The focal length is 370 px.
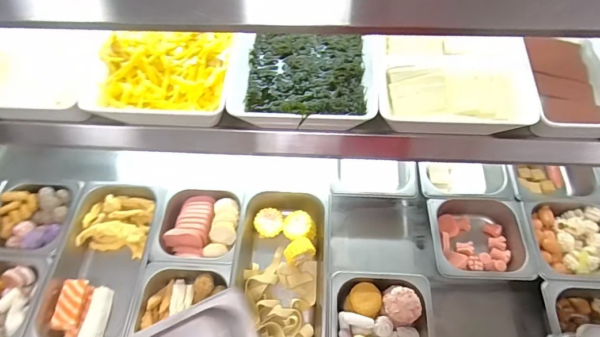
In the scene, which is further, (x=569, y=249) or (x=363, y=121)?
(x=569, y=249)

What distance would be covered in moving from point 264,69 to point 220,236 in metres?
0.343

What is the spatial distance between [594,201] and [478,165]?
22.6cm

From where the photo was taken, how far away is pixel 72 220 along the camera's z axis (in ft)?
2.423

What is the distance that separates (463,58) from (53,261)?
0.805 metres

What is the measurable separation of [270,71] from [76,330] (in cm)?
57.9

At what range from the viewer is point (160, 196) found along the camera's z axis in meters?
0.752

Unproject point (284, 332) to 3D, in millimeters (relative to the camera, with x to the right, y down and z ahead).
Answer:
(-28, 290, 648)

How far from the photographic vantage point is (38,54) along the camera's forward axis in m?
0.619

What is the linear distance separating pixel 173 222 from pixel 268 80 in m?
0.371

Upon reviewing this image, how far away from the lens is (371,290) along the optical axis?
648mm

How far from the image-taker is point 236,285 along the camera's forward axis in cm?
65.5

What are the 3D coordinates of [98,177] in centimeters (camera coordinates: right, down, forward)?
(-59.2, 2.6, 107.3)

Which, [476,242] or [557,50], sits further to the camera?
[476,242]

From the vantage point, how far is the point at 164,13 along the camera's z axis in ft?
5.296

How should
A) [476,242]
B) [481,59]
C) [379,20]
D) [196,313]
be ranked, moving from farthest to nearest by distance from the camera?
[379,20], [476,242], [481,59], [196,313]

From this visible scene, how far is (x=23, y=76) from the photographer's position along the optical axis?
0.605 metres

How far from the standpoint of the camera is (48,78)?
63.4 cm

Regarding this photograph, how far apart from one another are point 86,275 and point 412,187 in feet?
2.231

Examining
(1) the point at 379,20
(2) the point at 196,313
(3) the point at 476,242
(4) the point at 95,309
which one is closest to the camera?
(2) the point at 196,313

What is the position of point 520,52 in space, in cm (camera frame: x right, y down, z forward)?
(31.9, -16.8, 52.9)

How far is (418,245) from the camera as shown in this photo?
0.785 meters
